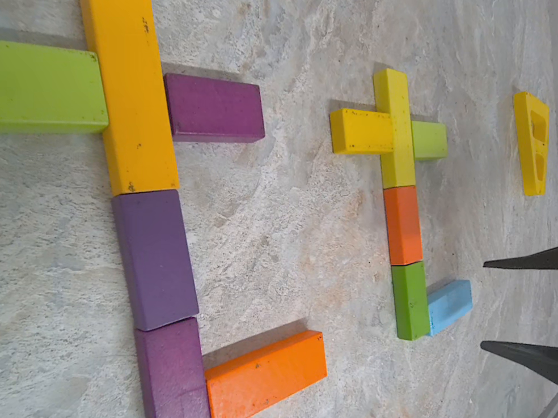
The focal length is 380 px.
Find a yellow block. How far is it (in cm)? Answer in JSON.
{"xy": [115, 4], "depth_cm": 16.9}
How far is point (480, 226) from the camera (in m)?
0.433
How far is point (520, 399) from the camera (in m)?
0.498
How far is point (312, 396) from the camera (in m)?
0.259
